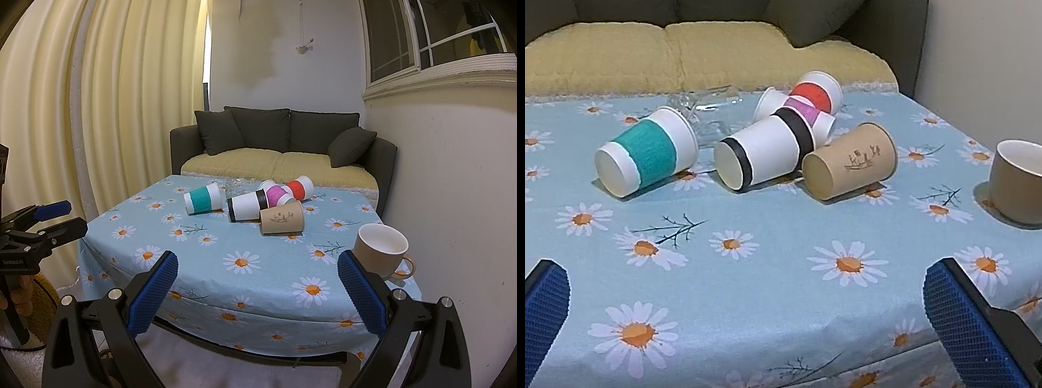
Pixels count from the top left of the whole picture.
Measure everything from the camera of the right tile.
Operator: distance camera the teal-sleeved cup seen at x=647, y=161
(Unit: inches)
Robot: 17.0
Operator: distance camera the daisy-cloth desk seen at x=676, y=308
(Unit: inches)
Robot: 12.2
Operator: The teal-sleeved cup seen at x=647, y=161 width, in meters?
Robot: 0.065
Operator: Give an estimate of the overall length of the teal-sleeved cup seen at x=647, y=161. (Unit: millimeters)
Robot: 112
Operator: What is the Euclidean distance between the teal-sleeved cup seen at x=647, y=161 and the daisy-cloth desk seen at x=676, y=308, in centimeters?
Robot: 16.7
